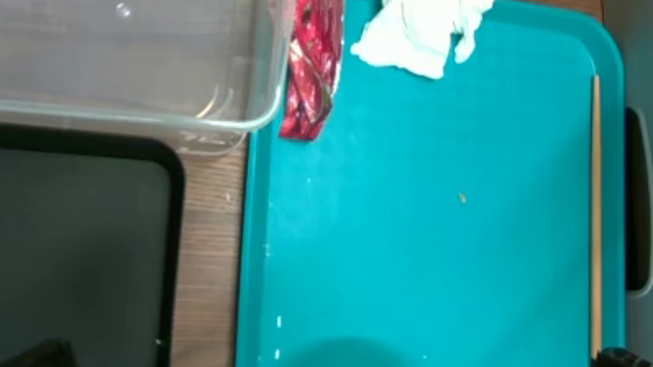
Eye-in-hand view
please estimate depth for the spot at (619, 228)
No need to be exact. It's 0.43 m away.
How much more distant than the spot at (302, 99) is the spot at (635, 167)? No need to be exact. My estimate is 0.06 m.
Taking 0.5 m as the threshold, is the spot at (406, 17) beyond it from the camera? No
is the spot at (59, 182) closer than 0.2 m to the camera No
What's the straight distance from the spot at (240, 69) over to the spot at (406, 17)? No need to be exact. Roughly 0.12 m.
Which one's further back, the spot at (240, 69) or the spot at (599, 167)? The spot at (599, 167) is more distant.
